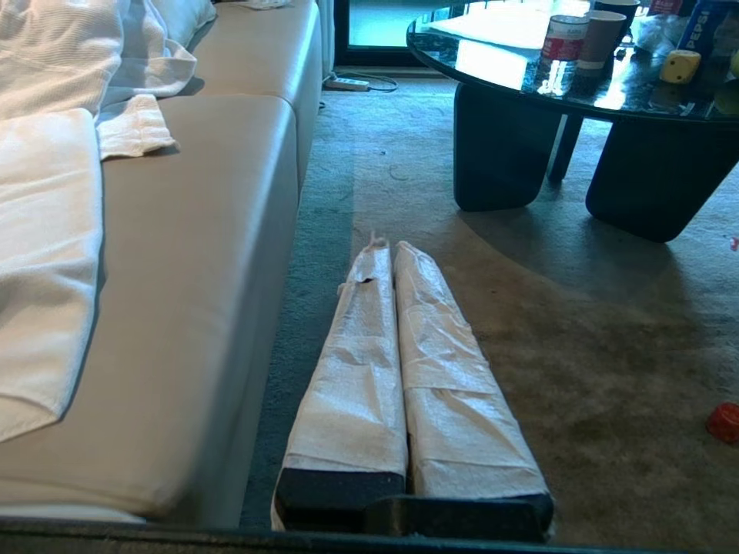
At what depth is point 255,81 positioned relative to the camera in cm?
95.6

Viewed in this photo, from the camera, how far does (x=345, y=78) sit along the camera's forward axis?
7.471ft

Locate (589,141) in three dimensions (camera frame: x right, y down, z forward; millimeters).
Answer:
(749, -461, 1744)

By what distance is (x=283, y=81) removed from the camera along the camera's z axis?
3.196ft

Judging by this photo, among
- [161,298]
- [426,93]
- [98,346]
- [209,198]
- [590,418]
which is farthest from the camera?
[426,93]

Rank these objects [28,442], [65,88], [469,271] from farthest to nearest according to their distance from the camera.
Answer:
[469,271] > [65,88] > [28,442]

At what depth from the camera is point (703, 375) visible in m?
0.994

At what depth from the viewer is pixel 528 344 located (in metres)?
1.037

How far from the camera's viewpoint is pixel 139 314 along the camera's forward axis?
441mm

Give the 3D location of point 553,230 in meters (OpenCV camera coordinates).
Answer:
(0.492, -0.124, 1.366)

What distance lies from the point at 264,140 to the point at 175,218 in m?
0.248

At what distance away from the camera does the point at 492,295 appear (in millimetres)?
1147

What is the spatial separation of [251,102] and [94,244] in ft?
1.586

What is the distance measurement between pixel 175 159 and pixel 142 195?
9.5 cm

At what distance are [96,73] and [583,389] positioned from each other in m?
0.988

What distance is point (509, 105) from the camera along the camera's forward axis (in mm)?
1230

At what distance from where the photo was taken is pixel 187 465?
0.354 m

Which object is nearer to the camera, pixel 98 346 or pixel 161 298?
pixel 98 346

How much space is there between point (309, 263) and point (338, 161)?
54.8 cm

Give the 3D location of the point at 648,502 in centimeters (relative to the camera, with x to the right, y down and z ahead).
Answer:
(43.5, 35.2, 78.9)

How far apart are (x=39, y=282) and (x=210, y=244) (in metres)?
0.166

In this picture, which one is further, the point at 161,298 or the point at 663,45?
the point at 663,45
